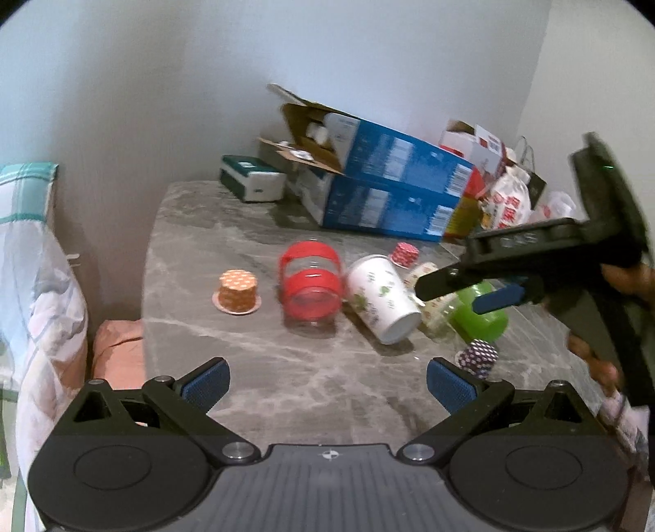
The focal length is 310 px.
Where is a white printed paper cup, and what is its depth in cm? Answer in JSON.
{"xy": [376, 292], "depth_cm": 31.3}
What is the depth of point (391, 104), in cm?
69.2
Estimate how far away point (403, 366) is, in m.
0.305
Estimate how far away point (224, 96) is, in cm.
53.0
